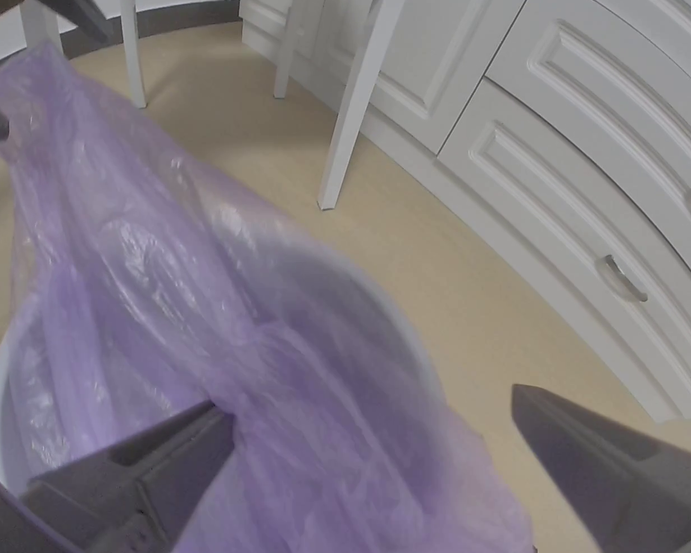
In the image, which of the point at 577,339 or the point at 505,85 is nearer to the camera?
the point at 505,85

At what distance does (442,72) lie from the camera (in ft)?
1.33

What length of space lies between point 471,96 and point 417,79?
11.1 cm

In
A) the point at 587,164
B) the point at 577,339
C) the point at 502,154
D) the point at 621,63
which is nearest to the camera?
the point at 621,63

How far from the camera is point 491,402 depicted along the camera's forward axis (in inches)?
15.25

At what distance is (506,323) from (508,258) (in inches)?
5.51

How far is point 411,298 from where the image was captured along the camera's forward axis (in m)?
0.45

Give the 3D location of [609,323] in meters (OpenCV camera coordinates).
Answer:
(0.483, 0.100, 0.410)

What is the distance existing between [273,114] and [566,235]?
2.130ft

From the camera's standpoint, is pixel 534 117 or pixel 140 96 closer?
pixel 534 117

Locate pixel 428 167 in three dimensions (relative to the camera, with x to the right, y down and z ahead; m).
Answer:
(0.168, -0.220, 0.549)

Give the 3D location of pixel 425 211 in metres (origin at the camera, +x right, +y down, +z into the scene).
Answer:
(0.159, -0.129, 0.555)

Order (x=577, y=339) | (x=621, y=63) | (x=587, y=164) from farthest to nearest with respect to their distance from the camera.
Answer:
(x=577, y=339), (x=587, y=164), (x=621, y=63)

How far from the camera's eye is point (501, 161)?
1.388 ft

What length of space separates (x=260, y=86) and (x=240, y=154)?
0.919ft

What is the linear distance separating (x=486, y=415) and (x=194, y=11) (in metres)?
1.38

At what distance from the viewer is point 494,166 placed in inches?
17.28

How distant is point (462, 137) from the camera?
1.482 feet

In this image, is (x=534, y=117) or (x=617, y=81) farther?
(x=534, y=117)

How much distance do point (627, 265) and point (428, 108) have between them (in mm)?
443

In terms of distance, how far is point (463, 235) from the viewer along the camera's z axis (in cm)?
54.6

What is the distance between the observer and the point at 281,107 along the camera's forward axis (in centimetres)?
61.7

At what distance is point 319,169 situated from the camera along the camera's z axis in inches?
21.42
